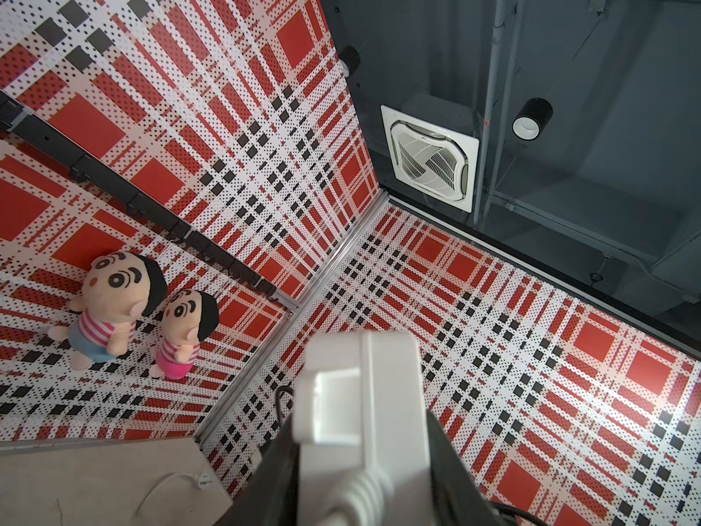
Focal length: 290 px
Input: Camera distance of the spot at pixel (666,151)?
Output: 2.150 metres
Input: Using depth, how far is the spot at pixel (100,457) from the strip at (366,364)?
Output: 0.834 metres
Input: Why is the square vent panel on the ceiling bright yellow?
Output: It's white, not yellow.
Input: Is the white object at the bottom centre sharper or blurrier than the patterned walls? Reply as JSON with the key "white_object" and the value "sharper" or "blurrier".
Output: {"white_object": "blurrier"}
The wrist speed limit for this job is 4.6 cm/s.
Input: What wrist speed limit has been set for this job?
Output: The wrist speed limit is 4.6 cm/s.
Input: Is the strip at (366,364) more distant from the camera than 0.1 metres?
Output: No
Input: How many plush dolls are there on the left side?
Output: There are two plush dolls.
